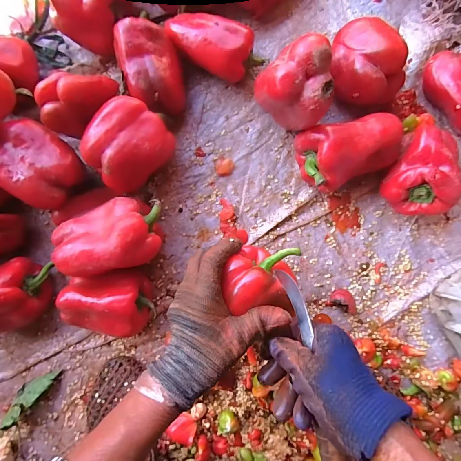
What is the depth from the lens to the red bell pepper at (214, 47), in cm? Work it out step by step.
Edge pixels: (164, 22), (250, 59)
Actual size parallel to the image plane ≈ 12.6 cm
Apparent size = sqrt((250 - 164)^2 + (59 - 22)^2) = 94 px
Focal length ≈ 310 px
Depth = focal length * actual size / apparent size = 310 * 12.6 / 94 = 41.6 cm
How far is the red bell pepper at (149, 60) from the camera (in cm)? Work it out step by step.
Edge pixels: (138, 17), (171, 115)
Actual size parallel to the image plane ≈ 14.0 cm
Apparent size = sqrt((171 - 138)^2 + (115 - 17)^2) = 103 px
Depth = focal length * actual size / apparent size = 310 * 14.0 / 103 = 42.1 cm
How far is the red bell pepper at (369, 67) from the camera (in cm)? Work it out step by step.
Edge pixels: (369, 16), (369, 106)
Actual size parallel to the image plane ≈ 11.8 cm
Apparent size = 106 - 16 = 90 px
Depth = focal length * actual size / apparent size = 310 * 11.8 / 90 = 40.6 cm
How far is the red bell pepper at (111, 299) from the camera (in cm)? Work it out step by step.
Edge pixels: (55, 304), (154, 305)
Actual size parallel to the image plane ≈ 13.0 cm
Apparent size = sqrt((154 - 55)^2 + (305 - 304)^2) = 99 px
Depth = focal length * actual size / apparent size = 310 * 13.0 / 99 = 40.7 cm
